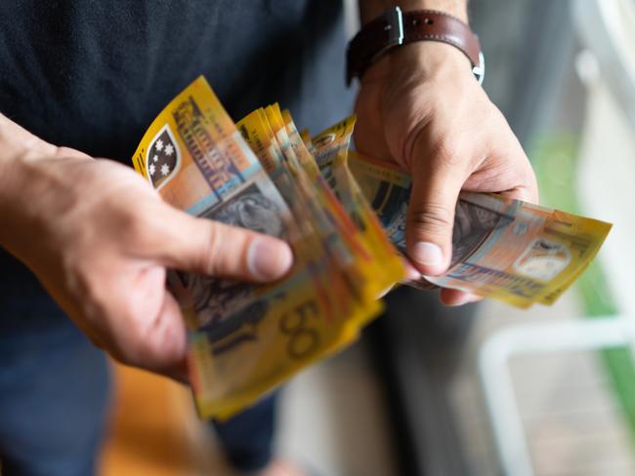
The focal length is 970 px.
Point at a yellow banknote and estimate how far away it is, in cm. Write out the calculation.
Location: (228, 308)
Endpoints: (187, 89), (275, 384)
Span in pixels = √((275 - 187)² + (384 - 89)²) = 308 px
Physical span ≈ 13.9 cm
Distance from the camera = focal length × physical span / span in pixels = 970 × 13.9 / 308 = 43.8 cm
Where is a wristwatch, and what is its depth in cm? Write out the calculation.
Location: (410, 33)
Endpoints: (349, 43), (476, 35)
Span in pixels = √((476 - 349)² + (43 - 35)²) = 127 px
Physical span ≈ 6.6 cm
Distance from the camera = focal length × physical span / span in pixels = 970 × 6.6 / 127 = 50.4 cm
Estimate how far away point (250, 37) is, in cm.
50.6
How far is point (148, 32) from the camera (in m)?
0.460
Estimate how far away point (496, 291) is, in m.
0.508
